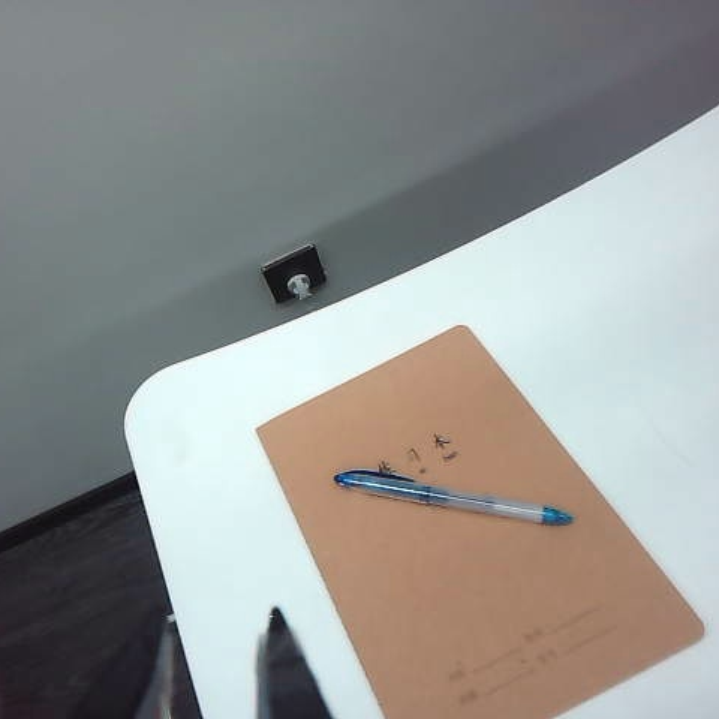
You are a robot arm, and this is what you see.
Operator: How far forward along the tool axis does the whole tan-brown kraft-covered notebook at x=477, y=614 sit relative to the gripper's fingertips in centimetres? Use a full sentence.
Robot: The forward distance from the fingertips along the tool axis to the whole tan-brown kraft-covered notebook is 21.9 centimetres.
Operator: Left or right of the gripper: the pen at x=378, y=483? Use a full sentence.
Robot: With the gripper as reference, the pen sits to the right.
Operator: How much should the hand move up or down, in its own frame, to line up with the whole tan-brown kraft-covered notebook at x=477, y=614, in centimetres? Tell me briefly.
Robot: It's 25.0 centimetres down.
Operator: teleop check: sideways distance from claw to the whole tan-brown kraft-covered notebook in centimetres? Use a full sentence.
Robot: The left-right offset of the whole tan-brown kraft-covered notebook with respect to the end effector is 12.3 centimetres right.
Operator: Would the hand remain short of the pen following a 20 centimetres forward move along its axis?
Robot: Yes
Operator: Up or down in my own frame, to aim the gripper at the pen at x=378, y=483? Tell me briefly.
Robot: It's down in the gripper's frame.
